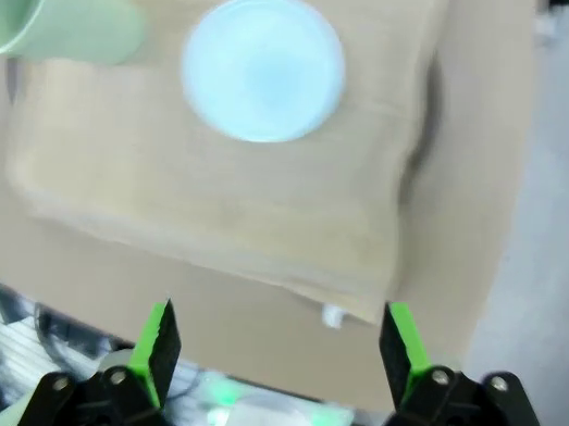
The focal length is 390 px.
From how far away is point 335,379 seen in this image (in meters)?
0.390

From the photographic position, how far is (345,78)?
1.040 ft

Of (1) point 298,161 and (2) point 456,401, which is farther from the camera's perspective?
(1) point 298,161

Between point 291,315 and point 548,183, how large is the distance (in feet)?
3.979

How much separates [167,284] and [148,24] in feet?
0.855

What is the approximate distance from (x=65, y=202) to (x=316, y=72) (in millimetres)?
278

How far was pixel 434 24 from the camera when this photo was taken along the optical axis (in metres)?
0.306

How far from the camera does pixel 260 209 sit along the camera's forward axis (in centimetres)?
34.5

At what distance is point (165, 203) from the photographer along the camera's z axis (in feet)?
1.163

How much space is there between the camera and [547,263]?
3.952ft

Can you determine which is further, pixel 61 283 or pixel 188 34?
pixel 61 283

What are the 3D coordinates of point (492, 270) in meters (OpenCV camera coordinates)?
(0.201, 0.056, 0.344)

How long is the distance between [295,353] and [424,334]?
0.133 metres

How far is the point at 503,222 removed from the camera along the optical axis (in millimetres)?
334

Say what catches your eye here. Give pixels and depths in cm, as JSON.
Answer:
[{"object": "blue bowl", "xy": [262, 67], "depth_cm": 27.9}, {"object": "green cup", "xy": [47, 14], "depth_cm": 18.7}, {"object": "mat", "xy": [217, 188], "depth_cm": 34.8}]

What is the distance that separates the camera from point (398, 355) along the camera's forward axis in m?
0.118

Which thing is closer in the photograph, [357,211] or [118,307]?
[357,211]

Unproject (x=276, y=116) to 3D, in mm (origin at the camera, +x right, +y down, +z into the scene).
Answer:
(-5, -71, 284)
